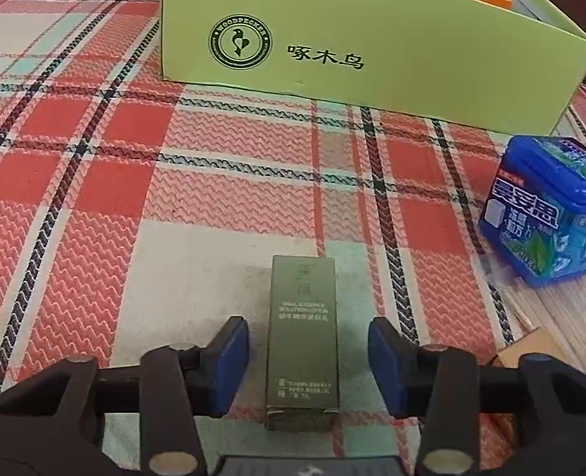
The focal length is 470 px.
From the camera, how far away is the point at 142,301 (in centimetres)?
17.1

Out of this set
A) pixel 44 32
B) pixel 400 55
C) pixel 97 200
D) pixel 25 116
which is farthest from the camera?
pixel 44 32

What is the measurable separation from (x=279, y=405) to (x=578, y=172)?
159 mm

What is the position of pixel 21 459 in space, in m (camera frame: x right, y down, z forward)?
(-0.042, 0.035, 0.057)

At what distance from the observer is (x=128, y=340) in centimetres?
15.9

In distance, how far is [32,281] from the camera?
0.166 metres

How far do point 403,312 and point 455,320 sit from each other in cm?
2.4

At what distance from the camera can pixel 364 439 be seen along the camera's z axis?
5.83 inches

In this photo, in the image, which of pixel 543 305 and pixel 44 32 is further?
pixel 44 32

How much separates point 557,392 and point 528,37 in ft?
0.787

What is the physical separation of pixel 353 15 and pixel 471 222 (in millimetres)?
131

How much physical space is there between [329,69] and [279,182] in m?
0.087

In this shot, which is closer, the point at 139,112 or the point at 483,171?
the point at 139,112

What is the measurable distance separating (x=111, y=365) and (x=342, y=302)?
0.303 feet

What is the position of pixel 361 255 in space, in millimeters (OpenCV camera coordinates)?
(30, 8, 203)

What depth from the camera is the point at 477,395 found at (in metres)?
0.079

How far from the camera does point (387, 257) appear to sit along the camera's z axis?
20.5cm

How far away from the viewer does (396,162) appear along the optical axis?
0.828 ft

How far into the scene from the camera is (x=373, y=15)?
0.772ft

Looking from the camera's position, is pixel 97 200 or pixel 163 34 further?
pixel 163 34

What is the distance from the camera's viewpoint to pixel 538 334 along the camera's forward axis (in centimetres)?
17.9

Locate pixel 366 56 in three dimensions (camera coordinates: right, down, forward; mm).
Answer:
(43, -106, 256)

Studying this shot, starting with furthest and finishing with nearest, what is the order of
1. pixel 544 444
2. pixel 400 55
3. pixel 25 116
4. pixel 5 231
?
pixel 400 55 > pixel 25 116 > pixel 5 231 > pixel 544 444
